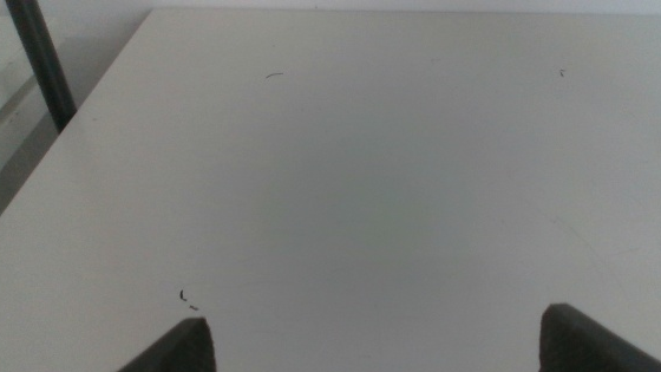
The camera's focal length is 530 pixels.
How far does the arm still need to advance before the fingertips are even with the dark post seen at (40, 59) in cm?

29.2 centimetres.

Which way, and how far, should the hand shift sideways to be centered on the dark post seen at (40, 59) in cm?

Left: 23.2 centimetres.

